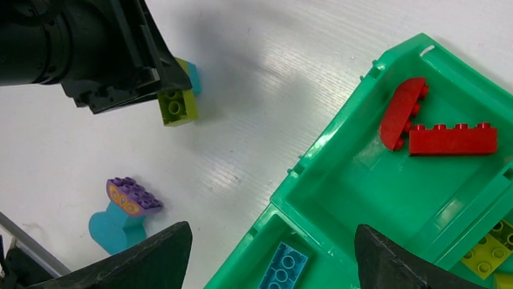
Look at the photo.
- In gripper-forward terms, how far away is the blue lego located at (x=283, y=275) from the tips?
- Estimated 73 mm.
